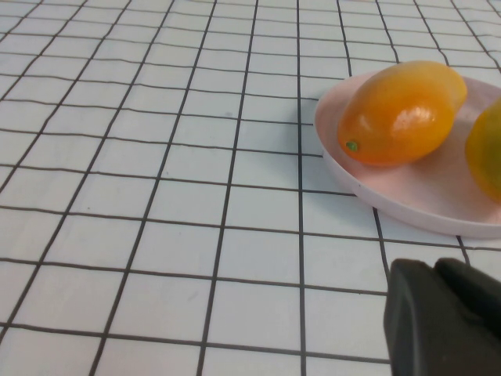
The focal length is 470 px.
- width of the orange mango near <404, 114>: 7 cm
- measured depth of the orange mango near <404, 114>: 29 cm
